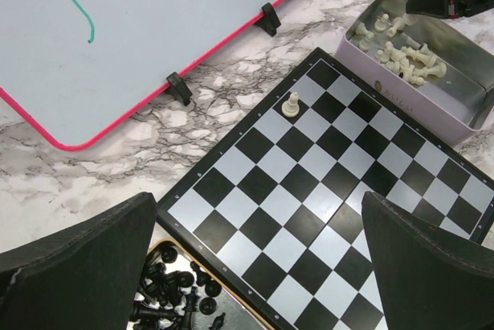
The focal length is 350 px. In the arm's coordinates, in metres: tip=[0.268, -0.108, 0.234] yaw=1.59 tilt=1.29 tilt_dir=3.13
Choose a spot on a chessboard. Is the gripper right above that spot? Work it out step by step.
Chessboard: at (260, 209)
Where the gripper would land: (241, 260)
Offset right in the image ~ 0.018 m
Offset up in the image ~ 0.050 m
Image right, in the arm's axes = (cos(yaw), sin(yaw)) = (cos(1.59), sin(1.59)) = (-0.019, 1.000)
Image up, in the arm's axes = (-sin(yaw), cos(yaw)) = (-1.000, -0.019)
Move = offset right * image right + offset up * image up = 0.018 * (-0.019, 1.000) + 0.050 * (-1.000, -0.019) = (-0.050, 0.017) m
New position = tip + move = (0.268, -0.108) + (-0.050, 0.017) = (0.218, -0.091) m
Length of the move = sqrt((-0.050)**2 + 0.017**2) = 0.053 m
Lined up (within 0.02 m)? 0.053 >= 0.02, so no
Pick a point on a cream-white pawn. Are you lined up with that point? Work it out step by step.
Cream-white pawn: at (289, 107)
Where the gripper would land: (241, 260)
Offset right in the image ~ 0.047 m
Offset up in the image ~ 0.163 m
Image right, in the arm's axes = (cos(yaw), sin(yaw)) = (cos(1.59), sin(1.59)) = (-0.019, 1.000)
Image up, in the arm's axes = (-sin(yaw), cos(yaw)) = (-1.000, -0.019)
Move = offset right * image right + offset up * image up = 0.047 * (-0.019, 1.000) + 0.163 * (-1.000, -0.019) = (-0.164, 0.044) m
New position = tip + move = (0.268, -0.108) + (-0.164, 0.044) = (0.104, -0.064) m
Length of the move = sqrt((-0.164)**2 + 0.044**2) = 0.170 m
Lined up (within 0.02 m)? 0.170 >= 0.02, so no
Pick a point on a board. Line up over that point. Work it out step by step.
Board: at (74, 30)
Where the gripper would land: (241, 260)
Offset right in the image ~ -0.161 m
Offset up in the image ~ 0.187 m
Image right, in the arm's axes = (cos(yaw), sin(yaw)) = (cos(1.59), sin(1.59)) = (-0.019, 1.000)
Image up, in the arm's axes = (-sin(yaw), cos(yaw)) = (-1.000, -0.019)
Move = offset right * image right + offset up * image up = -0.161 * (-0.019, 1.000) + 0.187 * (-1.000, -0.019) = (-0.184, -0.165) m
New position = tip + move = (0.268, -0.108) + (-0.184, -0.165) = (0.084, -0.273) m
Length of the move = sqrt((-0.184)**2 + (-0.165)**2) = 0.247 m
Lined up already (within 0.02 m)? 0.247 >= 0.02, so no
